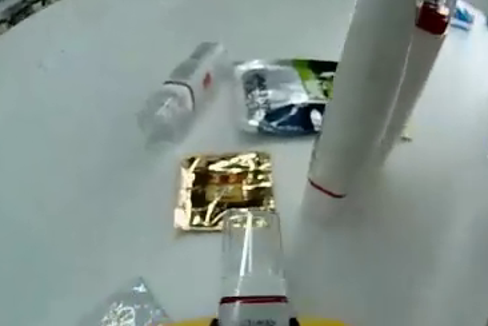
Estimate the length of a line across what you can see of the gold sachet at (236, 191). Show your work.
Actual span ≈ 6.4 cm
Endpoints: (177, 195), (272, 190)
Span in pixels = sqrt((272 - 177)^2 + (195 - 190)^2) = 95 px
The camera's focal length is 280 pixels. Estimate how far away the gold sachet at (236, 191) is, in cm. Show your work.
Depth = focal length * actual span / span in pixels = 280 * 6.4 / 95 = 18.9 cm
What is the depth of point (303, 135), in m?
0.22
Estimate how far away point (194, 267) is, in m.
0.16
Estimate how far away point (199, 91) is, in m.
0.23
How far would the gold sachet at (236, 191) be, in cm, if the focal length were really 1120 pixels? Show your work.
Depth = focal length * actual span / span in pixels = 1120 * 6.4 / 95 = 75.5 cm
